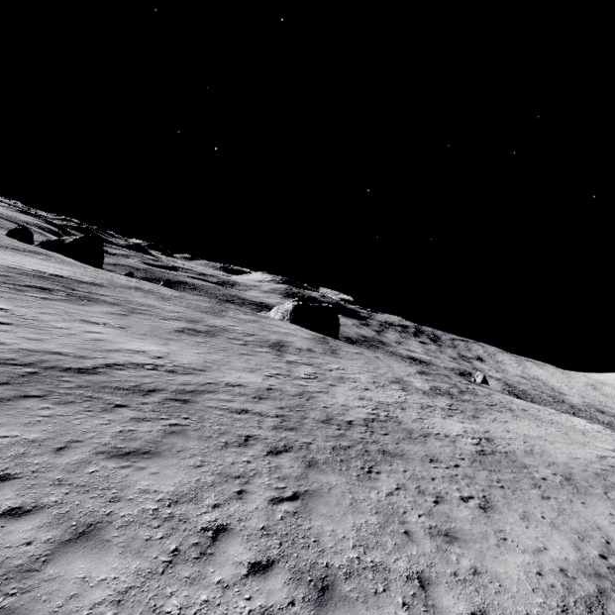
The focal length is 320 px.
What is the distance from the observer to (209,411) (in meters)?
11.4

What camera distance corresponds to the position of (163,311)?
30584 mm

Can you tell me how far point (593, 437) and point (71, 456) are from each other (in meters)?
35.3

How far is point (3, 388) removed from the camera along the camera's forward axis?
9.00 metres

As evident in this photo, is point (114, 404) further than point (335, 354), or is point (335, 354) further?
point (335, 354)

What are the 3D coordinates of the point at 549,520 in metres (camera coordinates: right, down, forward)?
(7.96, 7.04, 10.36)

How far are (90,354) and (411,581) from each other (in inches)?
557

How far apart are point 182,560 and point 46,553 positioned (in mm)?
1963

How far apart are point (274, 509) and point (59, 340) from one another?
1323 cm

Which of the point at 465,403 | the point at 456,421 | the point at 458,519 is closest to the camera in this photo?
the point at 458,519

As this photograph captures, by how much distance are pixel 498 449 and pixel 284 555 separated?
15360mm

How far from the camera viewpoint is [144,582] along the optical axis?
4699 mm

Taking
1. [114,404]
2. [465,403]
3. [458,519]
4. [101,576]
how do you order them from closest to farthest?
[101,576]
[458,519]
[114,404]
[465,403]

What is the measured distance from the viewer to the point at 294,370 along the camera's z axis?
21.9 m

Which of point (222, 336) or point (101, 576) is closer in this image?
point (101, 576)

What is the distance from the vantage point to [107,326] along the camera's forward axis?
19.5 metres

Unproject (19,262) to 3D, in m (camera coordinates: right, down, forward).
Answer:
(-30.22, -4.58, 33.51)

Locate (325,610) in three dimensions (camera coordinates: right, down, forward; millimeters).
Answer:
(288, 4863, 5062)

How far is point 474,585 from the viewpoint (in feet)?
21.4

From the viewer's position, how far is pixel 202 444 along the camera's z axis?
902cm

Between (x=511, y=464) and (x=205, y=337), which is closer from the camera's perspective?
(x=511, y=464)

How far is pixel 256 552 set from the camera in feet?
19.1

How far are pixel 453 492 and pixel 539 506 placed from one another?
12.1ft
